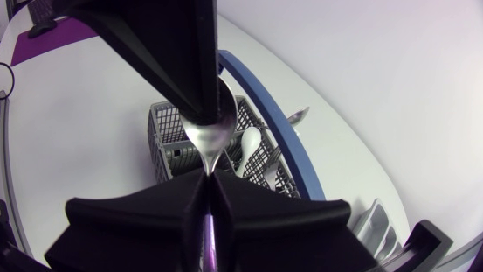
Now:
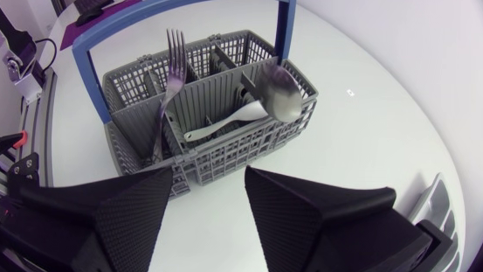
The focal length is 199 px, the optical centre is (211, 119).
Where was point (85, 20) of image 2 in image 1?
[38, 32]
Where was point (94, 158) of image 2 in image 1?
[63, 204]
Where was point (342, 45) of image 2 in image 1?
[290, 82]
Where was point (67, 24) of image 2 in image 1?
[19, 33]
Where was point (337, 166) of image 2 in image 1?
hidden
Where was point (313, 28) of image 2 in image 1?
[263, 63]
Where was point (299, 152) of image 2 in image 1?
hidden
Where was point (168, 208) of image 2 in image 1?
hidden
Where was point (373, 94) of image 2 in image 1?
[316, 131]
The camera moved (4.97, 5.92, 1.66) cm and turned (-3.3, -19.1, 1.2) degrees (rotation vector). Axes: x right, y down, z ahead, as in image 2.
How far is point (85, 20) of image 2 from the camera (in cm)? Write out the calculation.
In image 1: (38, 32)
Lens distortion: too large to triangulate
Estimated depth ≈ 59.0 cm
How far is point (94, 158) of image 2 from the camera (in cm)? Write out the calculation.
In image 1: (63, 204)
Lens distortion: too large to triangulate
Estimated depth ≈ 28.4 cm
